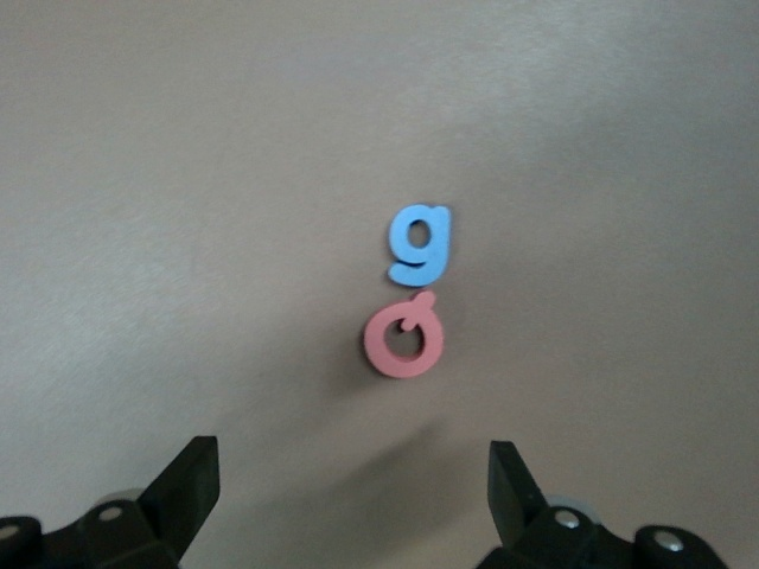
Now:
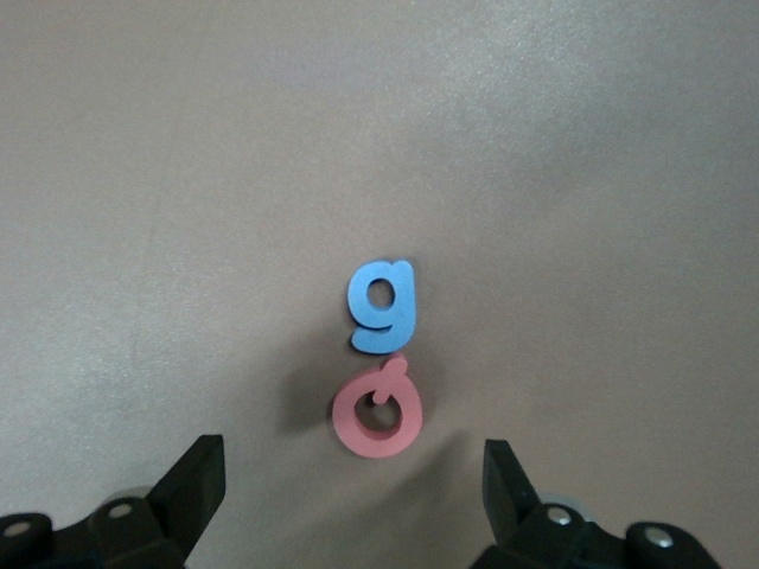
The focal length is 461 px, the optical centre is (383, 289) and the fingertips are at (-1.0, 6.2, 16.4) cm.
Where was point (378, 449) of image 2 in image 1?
[402, 370]
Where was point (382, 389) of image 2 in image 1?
[410, 318]
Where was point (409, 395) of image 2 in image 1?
[434, 325]
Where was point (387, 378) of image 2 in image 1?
[416, 309]
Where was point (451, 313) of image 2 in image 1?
[477, 258]
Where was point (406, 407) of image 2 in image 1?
[429, 336]
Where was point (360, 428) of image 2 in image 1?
[387, 349]
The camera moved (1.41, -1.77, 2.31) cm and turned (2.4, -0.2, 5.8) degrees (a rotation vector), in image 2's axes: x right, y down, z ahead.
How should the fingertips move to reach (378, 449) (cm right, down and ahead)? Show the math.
Match in image 1: (402, 370)
Lens distortion: small
With the camera's turn undone = (402, 370) rotated by (-2.4, 0.2, -5.8) degrees = (413, 388)
Disparity in y = 388 - 449 = -61 px
Pixels from centre = 388 - 289 = 99 px
Depth = (focal length × move down - pixels from centre × move ahead) / disparity = (461 × (-1.77) - 99 × 2.31) / (-61) = (-815.97 - 228.69) / (-61) = -1044.66 / (-61) = 17.1 cm
Right of the camera = (x - centre x) × depth / focal length = (378 - 383) × 17.1 / 461 = -0.2 cm
Down from the camera = (y - centre y) × depth / focal length = (449 - 289) × 17.1 / 461 = 5.9 cm
From the fingertips = (right, down, depth) - fingertips = (-0.2, 5.9, 17.1) - (-1.0, 6.2, 16.4) = (0.8, -0.3, 0.7) cm
Between the fingers? maybe
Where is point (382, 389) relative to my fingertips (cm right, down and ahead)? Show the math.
Match in image 1: (410, 318)
Lens distortion: small
With the camera's turn undone = (410, 318) rotated by (-2.4, 0.2, -5.8) degrees = (415, 334)
Disparity in y = 334 - 389 = -55 px
Pixels from centre = 334 - 289 = 45 px
Depth = (focal length × move down - pixels from centre × move ahead) / disparity = (461 × (-1.77) - 45 × 2.31) / (-55) = (-815.97 - 103.95) / (-55) = -919.92 / (-55) = 16.7 cm
Right of the camera = (x - centre x) × depth / focal length = (382 - 383) × 16.7 / 461 = 0.0 cm
Down from the camera = (y - centre y) × depth / focal length = (389 - 289) × 16.7 / 461 = 3.6 cm
From the fingertips = (right, down, depth) - fingertips = (0.0, 3.6, 16.7) - (-1.0, 6.2, 16.4) = (1.0, -2.6, 0.3) cm
Between the fingers? no
